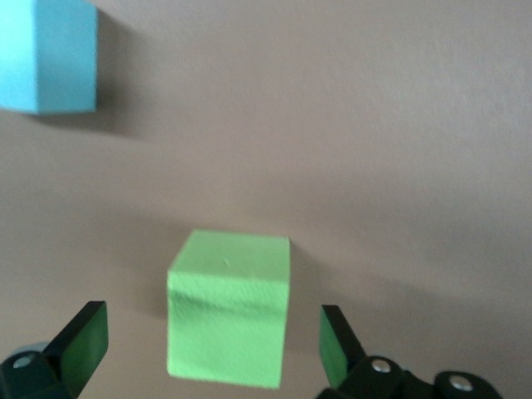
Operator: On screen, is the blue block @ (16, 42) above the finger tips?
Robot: yes
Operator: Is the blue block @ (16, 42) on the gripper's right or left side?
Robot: left
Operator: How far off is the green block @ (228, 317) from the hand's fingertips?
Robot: about 1.2 cm
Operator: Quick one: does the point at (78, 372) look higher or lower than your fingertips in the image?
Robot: lower
